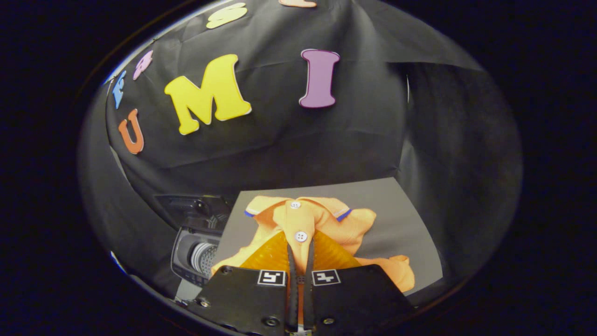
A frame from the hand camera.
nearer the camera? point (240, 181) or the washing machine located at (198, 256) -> the washing machine located at (198, 256)
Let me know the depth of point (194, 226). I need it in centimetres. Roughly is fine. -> 41 cm
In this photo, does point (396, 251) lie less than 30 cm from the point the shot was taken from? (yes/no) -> yes
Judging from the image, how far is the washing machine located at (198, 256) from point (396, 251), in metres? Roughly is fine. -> 0.61 m
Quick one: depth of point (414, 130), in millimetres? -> 438 mm
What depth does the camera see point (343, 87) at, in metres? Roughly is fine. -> 0.47 m
